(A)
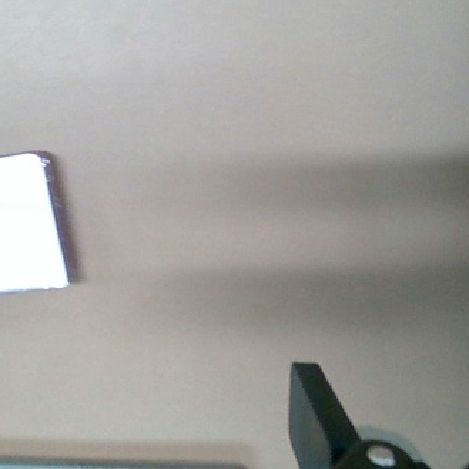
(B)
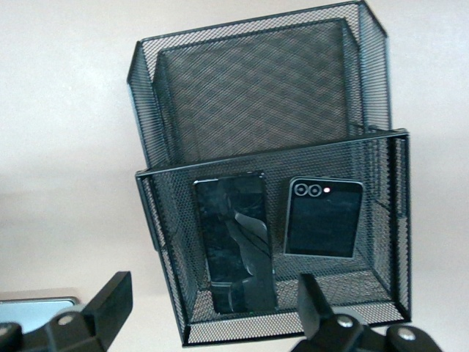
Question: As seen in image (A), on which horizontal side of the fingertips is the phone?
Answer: left

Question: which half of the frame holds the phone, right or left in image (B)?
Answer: right

